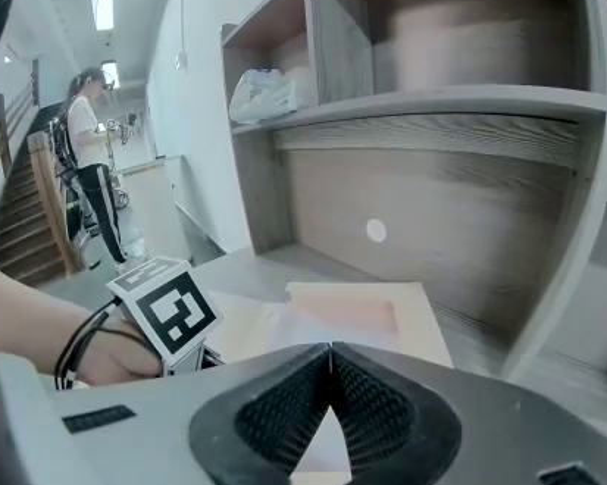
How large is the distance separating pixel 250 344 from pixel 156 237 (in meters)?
1.421

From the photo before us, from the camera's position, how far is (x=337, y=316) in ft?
1.266

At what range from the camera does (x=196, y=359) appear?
175 millimetres

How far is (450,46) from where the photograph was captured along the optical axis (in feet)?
0.654

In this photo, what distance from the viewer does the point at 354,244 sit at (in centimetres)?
49.7

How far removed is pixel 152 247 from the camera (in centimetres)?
143.8

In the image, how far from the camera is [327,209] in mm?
527

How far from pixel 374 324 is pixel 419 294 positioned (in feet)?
0.301

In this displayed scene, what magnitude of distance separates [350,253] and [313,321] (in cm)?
19.9

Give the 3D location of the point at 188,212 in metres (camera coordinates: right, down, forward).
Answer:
(-1.220, -0.310, 2.246)

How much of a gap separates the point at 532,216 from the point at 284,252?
22.09 inches

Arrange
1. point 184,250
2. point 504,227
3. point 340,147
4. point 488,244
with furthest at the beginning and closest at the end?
point 184,250, point 340,147, point 488,244, point 504,227

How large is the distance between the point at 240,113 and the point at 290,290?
1.056 feet

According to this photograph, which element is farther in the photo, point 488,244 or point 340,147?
point 340,147

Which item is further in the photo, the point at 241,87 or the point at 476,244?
the point at 241,87

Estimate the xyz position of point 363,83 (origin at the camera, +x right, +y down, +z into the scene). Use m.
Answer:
(0.091, -0.256, 0.298)

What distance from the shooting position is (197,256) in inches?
68.02

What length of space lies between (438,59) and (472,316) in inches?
16.59

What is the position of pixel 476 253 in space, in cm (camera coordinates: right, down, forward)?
(26.7, 1.9, 28.3)

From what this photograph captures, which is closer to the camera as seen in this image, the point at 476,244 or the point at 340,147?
the point at 476,244

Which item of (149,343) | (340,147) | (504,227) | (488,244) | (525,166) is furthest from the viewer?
(340,147)

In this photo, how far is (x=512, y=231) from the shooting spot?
0.230 meters

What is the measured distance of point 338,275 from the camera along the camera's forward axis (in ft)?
1.657
